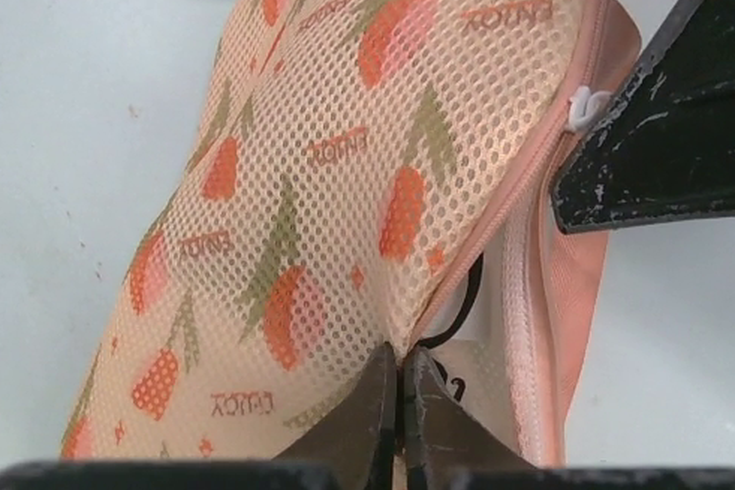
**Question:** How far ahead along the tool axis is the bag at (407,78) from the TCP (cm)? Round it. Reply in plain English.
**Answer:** Only counting the approach direction, the bag at (407,78) is forward of the fingertip plane by 5 centimetres.

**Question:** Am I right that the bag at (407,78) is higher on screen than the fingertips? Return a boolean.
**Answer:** True.

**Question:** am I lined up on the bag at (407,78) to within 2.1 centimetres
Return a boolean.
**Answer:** false

